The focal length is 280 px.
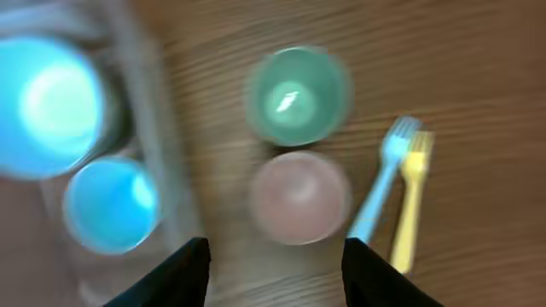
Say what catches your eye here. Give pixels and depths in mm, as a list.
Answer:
- green cup [298, 96]: 296 mm
- container [140, 101]: 303 mm
- pink cup [298, 196]: 235 mm

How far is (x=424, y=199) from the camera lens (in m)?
0.309

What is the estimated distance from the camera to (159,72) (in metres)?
0.300

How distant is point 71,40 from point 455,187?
16.98 inches

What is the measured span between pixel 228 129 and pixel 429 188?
0.234 metres

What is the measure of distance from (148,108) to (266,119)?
148mm

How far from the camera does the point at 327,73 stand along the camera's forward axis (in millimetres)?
232

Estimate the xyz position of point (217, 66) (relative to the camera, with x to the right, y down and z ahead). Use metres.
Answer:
(-0.058, -0.092, 0.299)

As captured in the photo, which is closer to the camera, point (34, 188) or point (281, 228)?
point (281, 228)

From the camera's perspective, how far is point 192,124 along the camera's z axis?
304 mm

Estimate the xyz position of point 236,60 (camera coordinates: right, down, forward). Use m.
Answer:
(-0.036, -0.099, 0.298)

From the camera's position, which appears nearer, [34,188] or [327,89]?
[327,89]

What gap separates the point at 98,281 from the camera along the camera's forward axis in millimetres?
320

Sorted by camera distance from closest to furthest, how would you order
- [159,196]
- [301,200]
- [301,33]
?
[159,196], [301,200], [301,33]

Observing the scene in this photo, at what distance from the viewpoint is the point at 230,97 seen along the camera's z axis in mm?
302

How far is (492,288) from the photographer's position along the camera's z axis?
0.317 metres

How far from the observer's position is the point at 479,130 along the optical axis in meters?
0.302

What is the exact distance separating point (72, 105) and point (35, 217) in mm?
143
